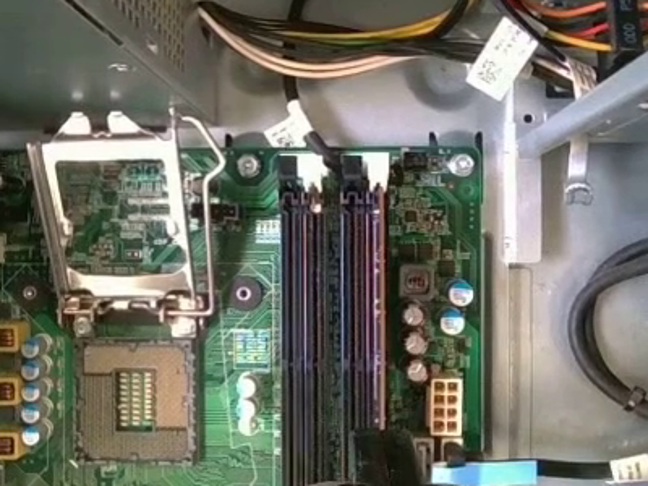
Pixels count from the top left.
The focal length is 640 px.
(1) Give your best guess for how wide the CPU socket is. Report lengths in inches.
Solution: 1.6
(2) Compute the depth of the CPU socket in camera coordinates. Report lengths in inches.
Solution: 8.6
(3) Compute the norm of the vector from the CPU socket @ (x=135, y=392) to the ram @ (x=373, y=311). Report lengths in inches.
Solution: 3.4
